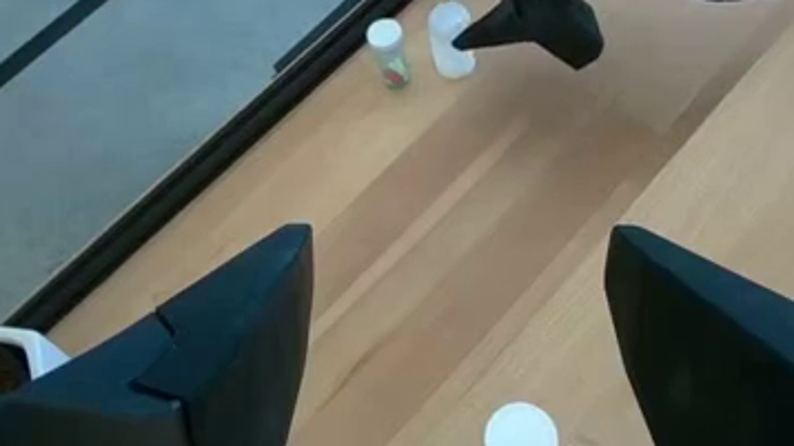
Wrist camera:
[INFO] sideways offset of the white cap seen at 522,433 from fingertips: right: 1.4 in
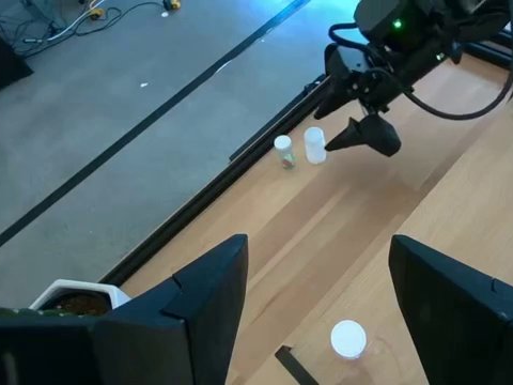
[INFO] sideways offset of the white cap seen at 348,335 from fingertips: right: 1.4 in
